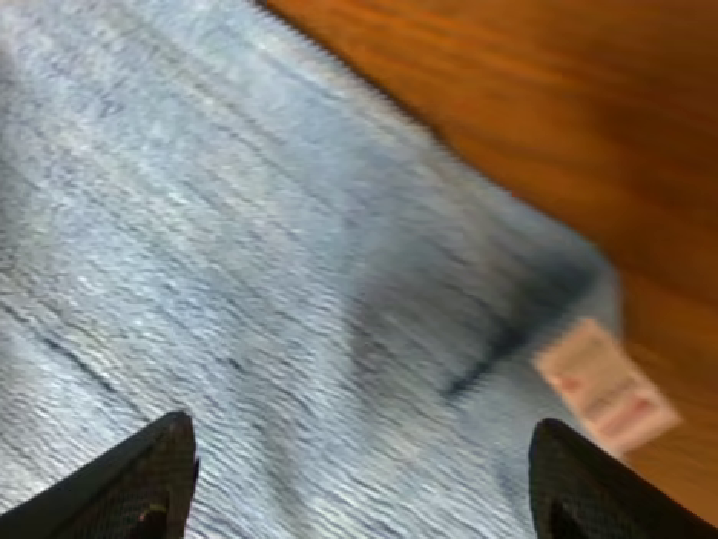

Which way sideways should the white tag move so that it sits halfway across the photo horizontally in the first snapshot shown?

Left

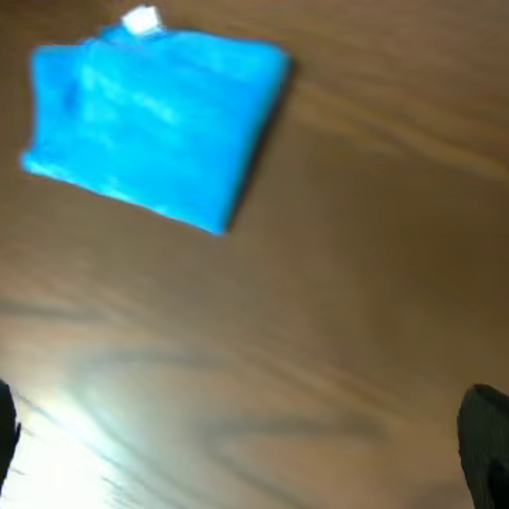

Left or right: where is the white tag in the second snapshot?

Left

